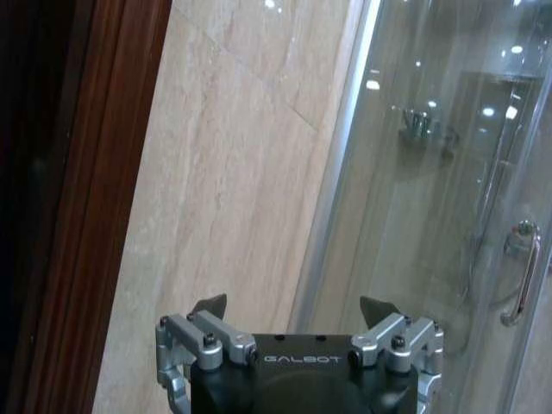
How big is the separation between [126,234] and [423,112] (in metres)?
0.613

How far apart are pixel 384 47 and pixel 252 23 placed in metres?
0.411

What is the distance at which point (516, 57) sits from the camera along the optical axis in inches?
22.00

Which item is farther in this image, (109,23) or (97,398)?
(97,398)

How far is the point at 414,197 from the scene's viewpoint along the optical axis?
0.620 metres

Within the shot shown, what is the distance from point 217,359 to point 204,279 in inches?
13.21

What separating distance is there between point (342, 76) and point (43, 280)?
24.90 inches

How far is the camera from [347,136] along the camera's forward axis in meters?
0.695

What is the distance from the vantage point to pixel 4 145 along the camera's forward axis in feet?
0.906

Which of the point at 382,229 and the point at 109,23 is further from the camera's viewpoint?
the point at 382,229

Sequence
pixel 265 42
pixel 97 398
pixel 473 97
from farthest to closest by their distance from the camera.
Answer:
pixel 473 97
pixel 265 42
pixel 97 398

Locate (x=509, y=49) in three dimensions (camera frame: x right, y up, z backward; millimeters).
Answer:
(459, 240, -566)

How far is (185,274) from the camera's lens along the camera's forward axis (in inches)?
15.87

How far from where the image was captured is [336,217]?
2.287ft

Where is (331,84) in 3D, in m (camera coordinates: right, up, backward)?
(0.116, 0.214, -0.647)

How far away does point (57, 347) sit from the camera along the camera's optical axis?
0.278 m

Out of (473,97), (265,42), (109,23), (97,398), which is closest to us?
(109,23)

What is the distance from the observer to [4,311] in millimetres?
278

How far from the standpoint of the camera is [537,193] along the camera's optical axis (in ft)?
1.727

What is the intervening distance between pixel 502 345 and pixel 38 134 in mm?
744

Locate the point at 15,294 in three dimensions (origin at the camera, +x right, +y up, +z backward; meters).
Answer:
(-0.263, -0.064, -0.278)

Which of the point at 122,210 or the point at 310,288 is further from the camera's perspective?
the point at 310,288

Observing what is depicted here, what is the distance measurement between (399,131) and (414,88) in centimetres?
7.9
